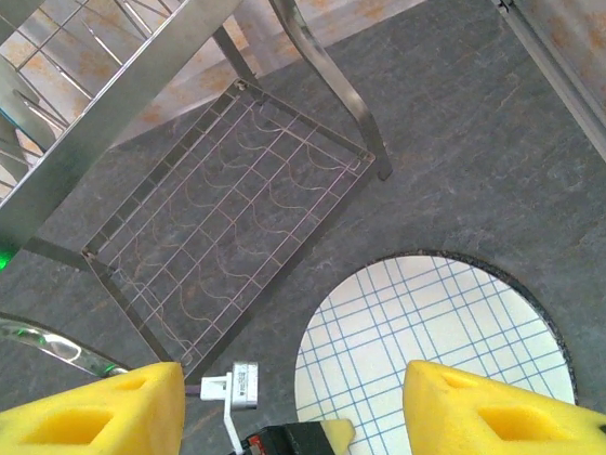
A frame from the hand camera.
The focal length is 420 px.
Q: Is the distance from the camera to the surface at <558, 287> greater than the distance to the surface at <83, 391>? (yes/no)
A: yes
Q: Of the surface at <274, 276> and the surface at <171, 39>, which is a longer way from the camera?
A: the surface at <274, 276>
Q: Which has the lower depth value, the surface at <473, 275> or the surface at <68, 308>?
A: the surface at <473, 275>
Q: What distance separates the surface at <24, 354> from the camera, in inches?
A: roughly 26.8 inches
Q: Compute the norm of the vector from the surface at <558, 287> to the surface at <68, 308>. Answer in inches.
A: roughly 27.8 inches
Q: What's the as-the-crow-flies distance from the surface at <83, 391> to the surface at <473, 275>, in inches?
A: roughly 18.2 inches
